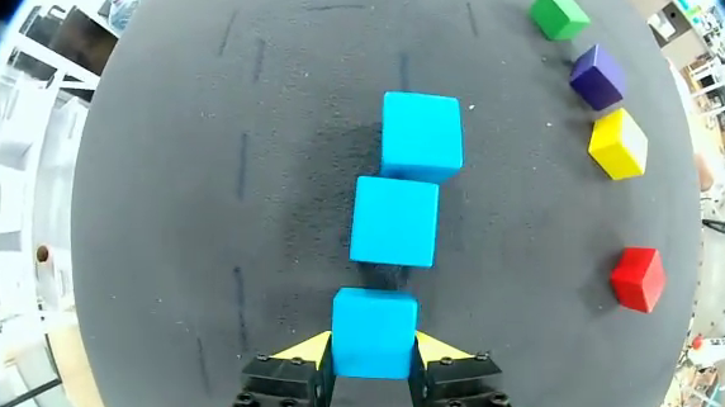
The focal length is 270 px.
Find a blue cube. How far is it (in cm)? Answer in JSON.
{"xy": [372, 332], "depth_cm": 9.1}
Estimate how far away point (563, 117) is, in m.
0.12
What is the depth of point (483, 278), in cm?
12.1
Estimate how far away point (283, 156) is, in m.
0.12
